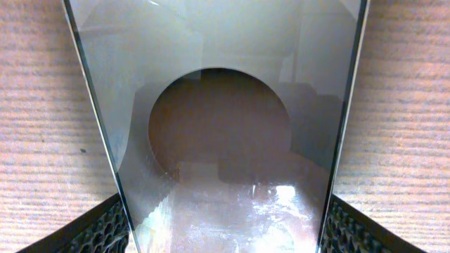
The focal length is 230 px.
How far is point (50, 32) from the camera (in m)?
0.069
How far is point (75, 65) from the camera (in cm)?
7.3
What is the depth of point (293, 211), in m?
0.092
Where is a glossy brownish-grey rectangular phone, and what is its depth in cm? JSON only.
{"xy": [219, 76], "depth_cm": 7.1}
